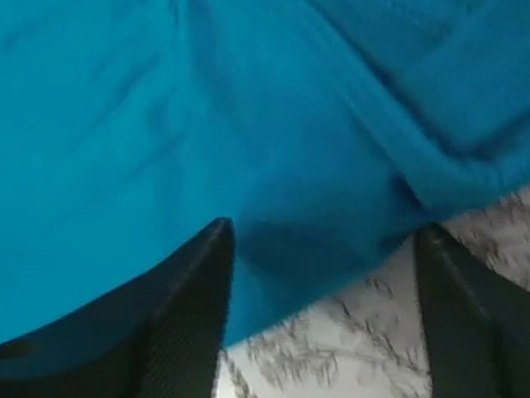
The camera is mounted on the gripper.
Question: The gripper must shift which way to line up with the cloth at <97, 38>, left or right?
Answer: Left, that's it.

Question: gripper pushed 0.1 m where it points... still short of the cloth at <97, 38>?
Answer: No

